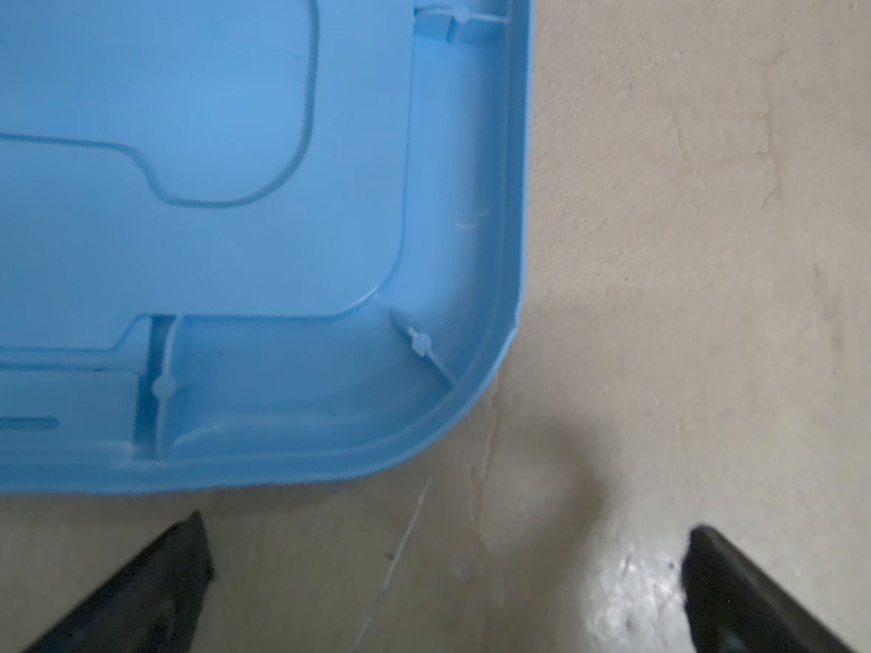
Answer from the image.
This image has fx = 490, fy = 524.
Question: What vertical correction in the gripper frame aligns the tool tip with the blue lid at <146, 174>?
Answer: 60 mm up

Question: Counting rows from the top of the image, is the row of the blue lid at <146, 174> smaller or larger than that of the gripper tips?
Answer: smaller

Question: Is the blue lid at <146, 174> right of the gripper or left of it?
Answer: left

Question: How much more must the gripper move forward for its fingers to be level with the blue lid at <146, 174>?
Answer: 37 mm

